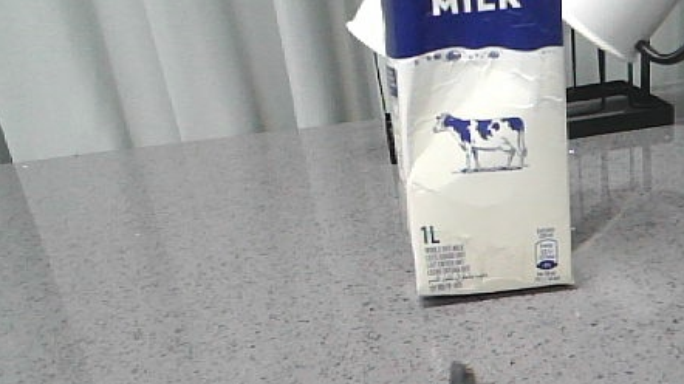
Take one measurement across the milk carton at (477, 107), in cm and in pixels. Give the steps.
Actual size: about 7.2 cm
Opposite edges: (393, 110), (563, 104)
Size in the image = sqrt((563 - 393)^2 + (110 - 104)^2) = 170 px
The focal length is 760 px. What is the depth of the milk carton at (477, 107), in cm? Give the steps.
Distance from the camera = focal length * actual size / size in the image = 760 * 7.2 / 170 = 32.2 cm
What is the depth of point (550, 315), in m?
0.335
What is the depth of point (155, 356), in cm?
34.3
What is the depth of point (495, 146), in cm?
32.7
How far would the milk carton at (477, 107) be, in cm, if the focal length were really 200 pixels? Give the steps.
Distance from the camera = focal length * actual size / size in the image = 200 * 7.2 / 170 = 8.5 cm
